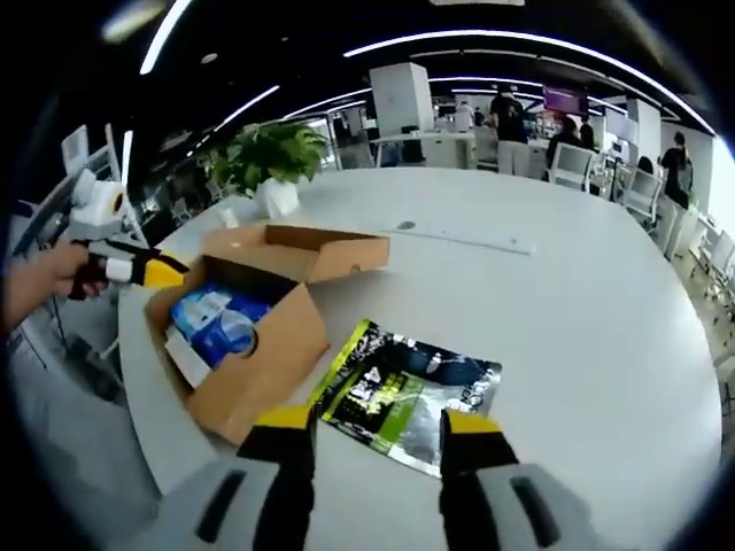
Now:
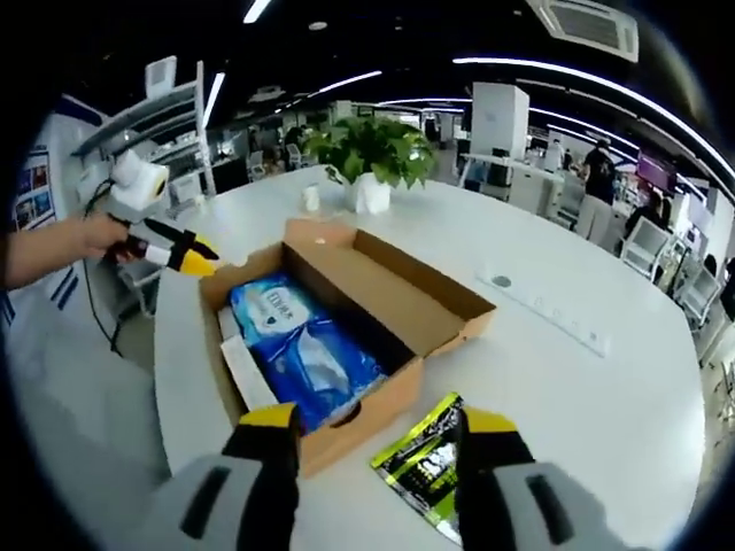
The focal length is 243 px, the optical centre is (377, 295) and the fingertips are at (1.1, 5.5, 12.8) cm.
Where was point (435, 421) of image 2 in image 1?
[355, 350]
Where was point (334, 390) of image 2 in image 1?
[245, 337]
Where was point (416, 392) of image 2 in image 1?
[322, 324]
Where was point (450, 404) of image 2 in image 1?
[365, 331]
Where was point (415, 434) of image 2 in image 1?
[338, 366]
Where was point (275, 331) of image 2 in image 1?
[207, 323]
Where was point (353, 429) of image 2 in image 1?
[266, 365]
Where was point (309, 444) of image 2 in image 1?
[219, 379]
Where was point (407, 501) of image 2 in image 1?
[347, 433]
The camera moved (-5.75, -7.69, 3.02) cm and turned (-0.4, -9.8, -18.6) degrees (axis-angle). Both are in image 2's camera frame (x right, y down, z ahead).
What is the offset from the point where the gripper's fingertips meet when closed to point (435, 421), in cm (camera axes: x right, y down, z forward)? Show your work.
Same point in image 1: (355, 350)
Lens distortion: too large to triangulate
Depth by eye ≈ 21.8 cm
Right of the camera ≈ 5.9 cm
Down from the camera ≈ 12.8 cm
From the fingertips = (right, down, depth) − fingertips = (5.9, 12.8, 21.8) − (1.1, 5.5, 12.8) = (4.8, 7.3, 9.0) cm
Would closing now pinch that exact spot? no
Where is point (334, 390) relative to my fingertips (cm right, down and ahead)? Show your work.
Same point in image 1: (245, 337)
Lens distortion: too large to triangulate
Depth by eye ≈ 18.9 cm
Right of the camera ≈ -3.6 cm
Down from the camera ≈ 7.9 cm
From the fingertips = (right, down, depth) − fingertips = (-3.6, 7.9, 18.9) − (1.1, 5.5, 12.8) = (-4.7, 2.4, 6.1) cm
Would closing now pinch that exact spot? no
